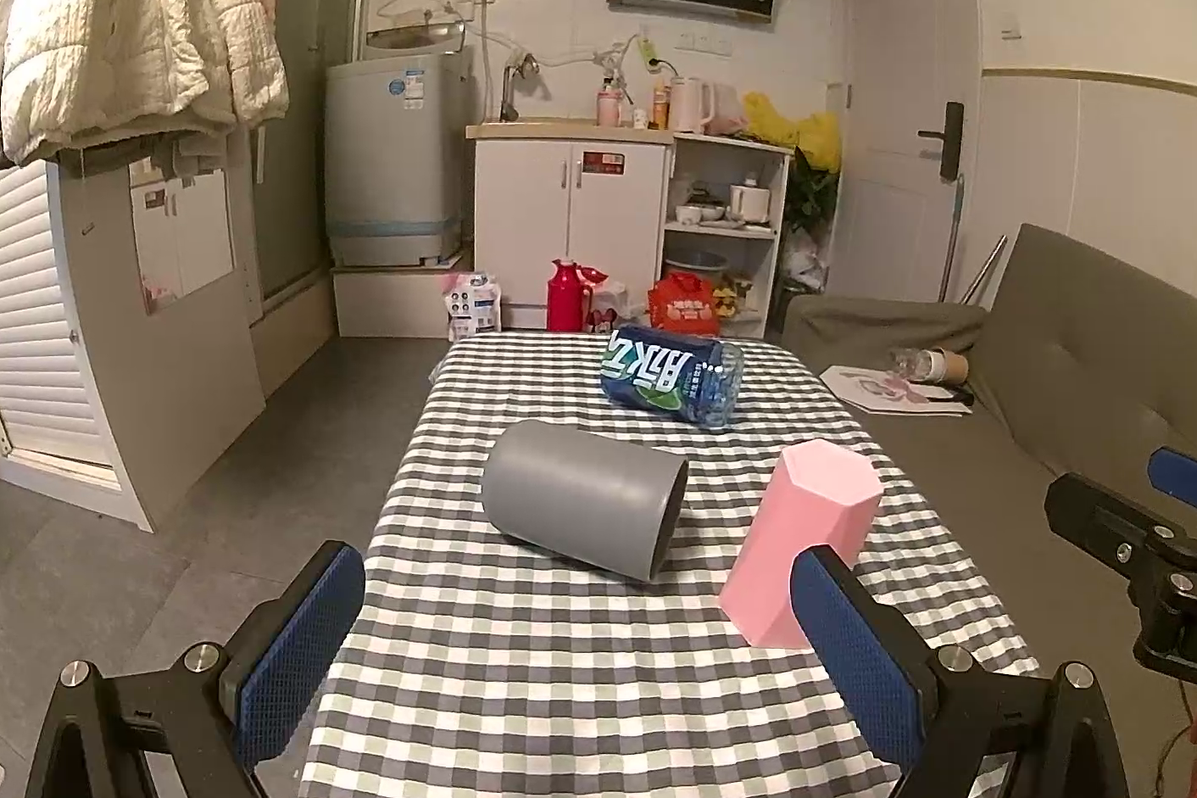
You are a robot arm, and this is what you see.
**Question:** Trimming the picture strip by strip from its top, does the grey cylindrical cup at <587, 498> survive longer than the blue bottle at <659, 371>?
**Answer:** yes

**Question:** Suppose each object is pasted where the other one was. Is the red flask now to the right or left of the pink hexagonal cup at <823, 493>?
**Answer:** right

**Question:** If the camera may only move in a straight line, which of the red flask or the blue bottle at <659, 371> is the shorter trip to bump?
**Answer:** the blue bottle

**Question:** Suppose the pink hexagonal cup at <823, 493> moved straight down the image without any sideways drift. Would it end up in the right half of the frame?
**Answer:** yes

**Question:** If the camera's view of one object were obstructed by the other after lining them up, which would be doing the obstructing, the red flask or the blue bottle at <659, 371>?
**Answer:** the blue bottle

